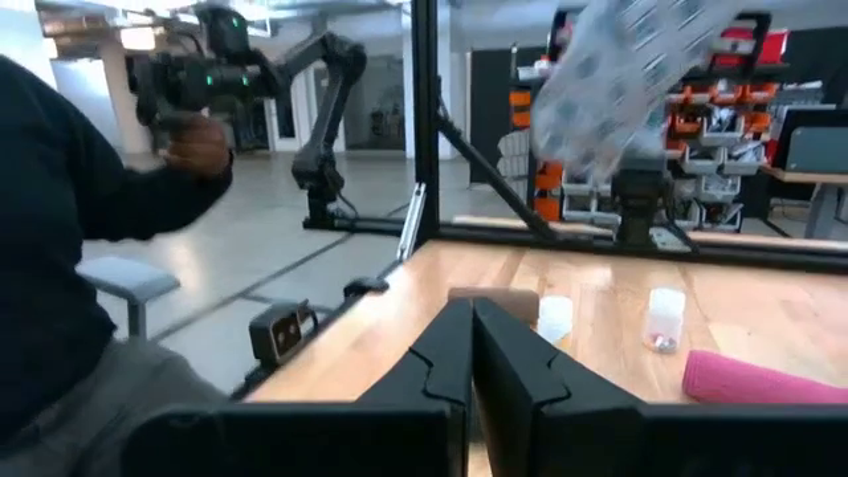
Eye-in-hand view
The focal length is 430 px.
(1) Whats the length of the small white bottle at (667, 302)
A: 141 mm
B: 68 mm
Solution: B
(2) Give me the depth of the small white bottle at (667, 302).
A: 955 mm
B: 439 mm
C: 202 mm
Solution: B
